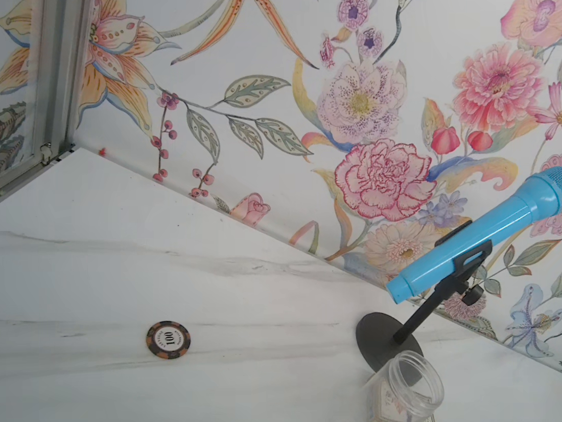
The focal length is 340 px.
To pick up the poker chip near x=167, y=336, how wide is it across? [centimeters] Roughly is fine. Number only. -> 4
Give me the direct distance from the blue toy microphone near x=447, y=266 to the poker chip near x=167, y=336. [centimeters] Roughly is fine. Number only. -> 29
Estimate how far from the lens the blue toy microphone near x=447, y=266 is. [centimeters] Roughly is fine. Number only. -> 37
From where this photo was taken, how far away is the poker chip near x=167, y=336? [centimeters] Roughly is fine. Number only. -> 34
